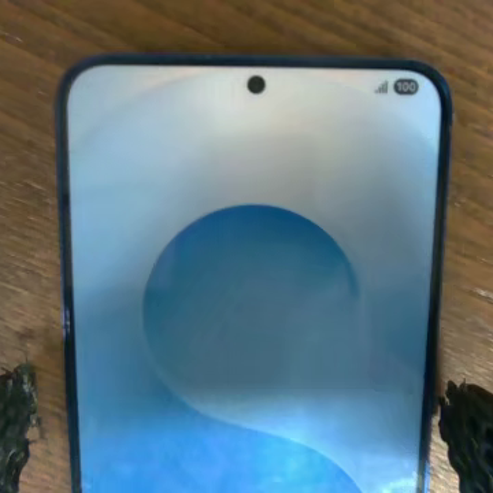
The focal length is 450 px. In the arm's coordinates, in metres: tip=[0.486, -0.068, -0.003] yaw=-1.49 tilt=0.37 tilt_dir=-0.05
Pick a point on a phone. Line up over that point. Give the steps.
Phone: pixel (254, 165)
Where the gripper would land: (243, 404)
Gap right in the picture ≈ 0.001 m
Gap up in the picture ≈ 0.050 m
Picture right, in the arm's axes = (cos(yaw), sin(yaw)) = (cos(-1.49), sin(-1.49)) = (0.081, -0.997)
Picture up, in the arm's axes = (-sin(yaw), cos(yaw)) = (0.997, 0.081)
Move = gap right × picture right + gap up × picture up = 0.001 × (0.081, -0.997) + 0.050 × (0.997, 0.081) = (0.050, 0.003) m
Target = tip + move = (0.486, -0.068) + (0.050, 0.003) = (0.536, -0.065) m
Distance to move = √(0.050² + 0.003²) = 0.050 m
Lined up before moving (within 0.02 m)? 0.050 ≥ 0.02, so no
